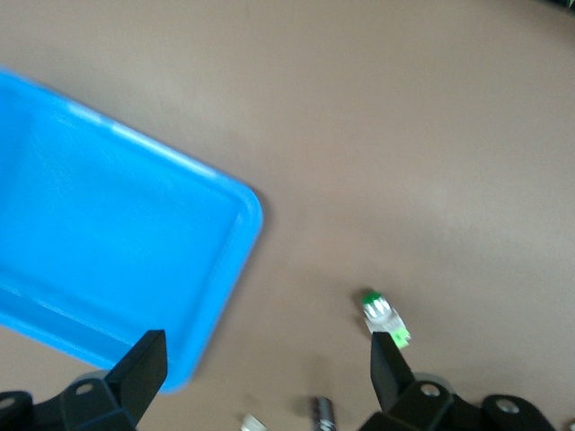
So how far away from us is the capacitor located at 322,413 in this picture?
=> It's about 40.0 cm away.
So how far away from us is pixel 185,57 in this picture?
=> It's about 37.2 cm away.
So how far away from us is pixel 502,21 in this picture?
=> It's about 36.2 cm away.
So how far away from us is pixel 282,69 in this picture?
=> It's about 37.3 cm away.
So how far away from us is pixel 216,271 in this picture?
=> It's about 40.3 cm away.
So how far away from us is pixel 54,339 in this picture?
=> It's about 39.2 cm away.
